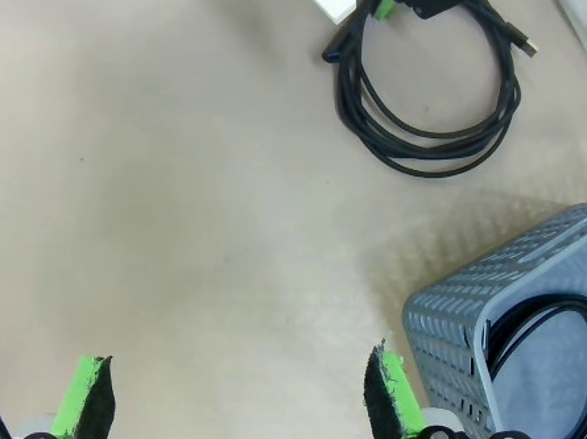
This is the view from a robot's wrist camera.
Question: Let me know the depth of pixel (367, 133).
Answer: The z-distance from the camera to pixel (367, 133) is 0.335 m.

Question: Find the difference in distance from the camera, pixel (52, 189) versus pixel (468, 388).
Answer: The additional distance from the camera to pixel (52, 189), beyond pixel (468, 388), is 0.073 m.

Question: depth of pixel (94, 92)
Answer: The depth at pixel (94, 92) is 0.318 m.

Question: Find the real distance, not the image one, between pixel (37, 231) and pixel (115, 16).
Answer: Measured in 3D, the distance from pixel (37, 231) to pixel (115, 16) is 0.172 m.

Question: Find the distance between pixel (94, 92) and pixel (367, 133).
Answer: The 3D distance between pixel (94, 92) and pixel (367, 133) comes to 0.200 m.

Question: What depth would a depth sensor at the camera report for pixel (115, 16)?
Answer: From the viewpoint of this photo, pixel (115, 16) is 0.323 m away.

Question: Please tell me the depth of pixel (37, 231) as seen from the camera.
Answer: The range from the camera to pixel (37, 231) is 0.305 m.

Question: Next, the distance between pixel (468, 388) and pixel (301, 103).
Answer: The actual distance between pixel (468, 388) and pixel (301, 103) is close to 0.221 m.

